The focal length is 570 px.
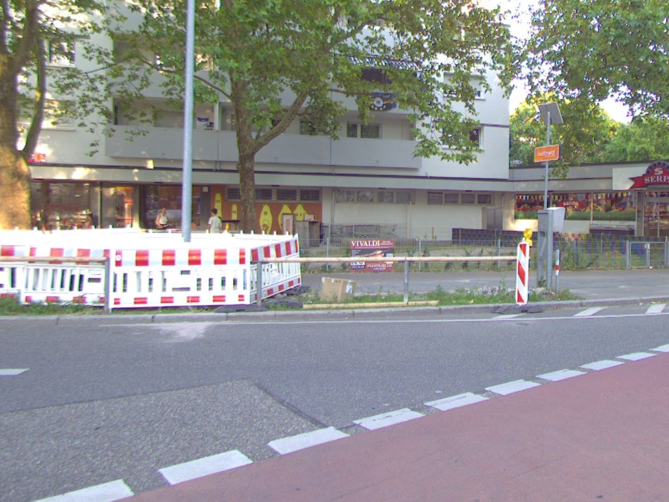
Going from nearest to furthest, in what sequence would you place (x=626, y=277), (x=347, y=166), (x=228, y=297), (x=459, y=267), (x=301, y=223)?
(x=228, y=297) < (x=626, y=277) < (x=459, y=267) < (x=301, y=223) < (x=347, y=166)

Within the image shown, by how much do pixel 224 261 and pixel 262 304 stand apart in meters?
0.90

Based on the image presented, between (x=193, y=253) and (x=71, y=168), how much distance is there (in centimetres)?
1889

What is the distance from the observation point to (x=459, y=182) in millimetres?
28855

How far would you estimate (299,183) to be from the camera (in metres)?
27.5

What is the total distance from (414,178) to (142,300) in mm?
20613

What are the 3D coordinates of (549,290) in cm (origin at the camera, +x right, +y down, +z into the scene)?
(432, 77, 1115)

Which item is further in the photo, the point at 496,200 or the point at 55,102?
the point at 496,200

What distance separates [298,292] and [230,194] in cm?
1870

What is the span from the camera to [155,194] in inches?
1347

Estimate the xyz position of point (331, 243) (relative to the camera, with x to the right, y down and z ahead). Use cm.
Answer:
(-10, -33, 2657)

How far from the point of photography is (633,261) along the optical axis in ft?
55.6

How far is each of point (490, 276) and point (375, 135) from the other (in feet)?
62.9

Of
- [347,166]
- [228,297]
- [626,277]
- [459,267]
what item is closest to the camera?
[228,297]

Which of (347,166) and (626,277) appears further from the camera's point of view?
(347,166)

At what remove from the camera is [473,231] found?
2700 cm

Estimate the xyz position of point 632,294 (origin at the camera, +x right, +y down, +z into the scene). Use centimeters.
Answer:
(599, 86, 1093)

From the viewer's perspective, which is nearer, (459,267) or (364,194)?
(459,267)

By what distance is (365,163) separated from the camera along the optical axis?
1162 inches

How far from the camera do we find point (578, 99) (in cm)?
2133

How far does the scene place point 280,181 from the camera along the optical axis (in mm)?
27353

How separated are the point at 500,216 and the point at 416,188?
4.87m

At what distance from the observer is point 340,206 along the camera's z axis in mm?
29771
